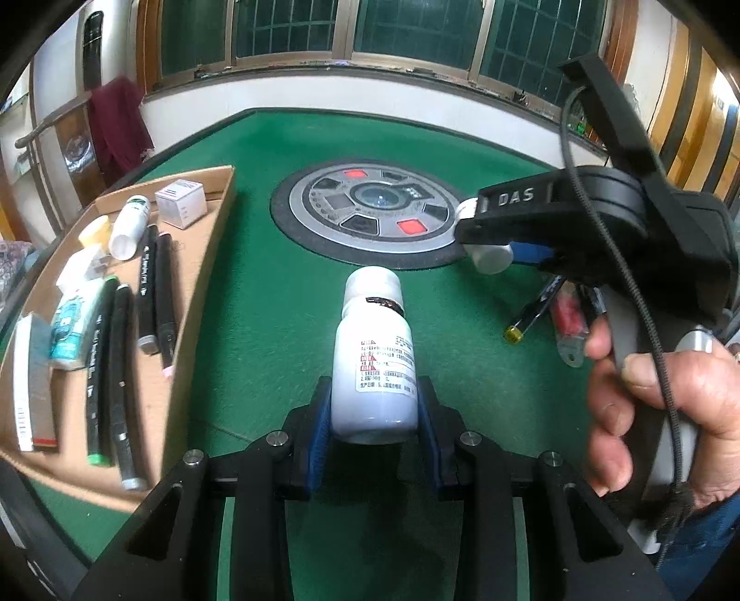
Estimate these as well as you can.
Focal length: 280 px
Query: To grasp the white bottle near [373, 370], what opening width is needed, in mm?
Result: 33 mm
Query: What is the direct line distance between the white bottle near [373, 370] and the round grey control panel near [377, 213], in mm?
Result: 195 mm
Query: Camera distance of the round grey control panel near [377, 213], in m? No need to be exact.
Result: 0.26 m
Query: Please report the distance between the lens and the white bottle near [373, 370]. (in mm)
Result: 101 mm
